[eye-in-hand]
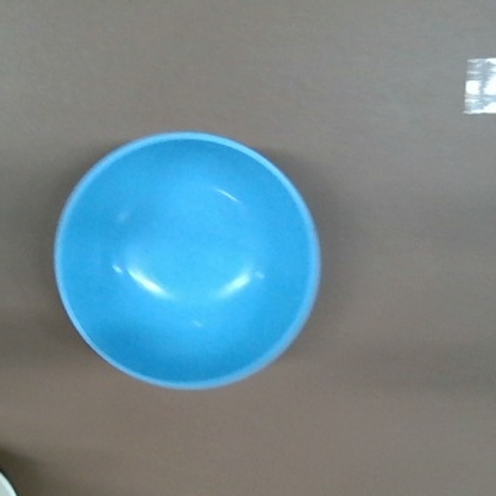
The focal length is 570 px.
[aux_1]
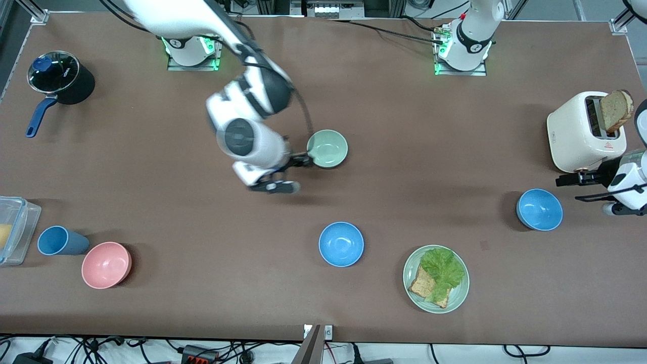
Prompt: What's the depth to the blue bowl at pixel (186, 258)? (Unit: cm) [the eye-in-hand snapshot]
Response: 33.3 cm.

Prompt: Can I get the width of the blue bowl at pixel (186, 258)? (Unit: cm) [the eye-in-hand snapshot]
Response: 13.6 cm.

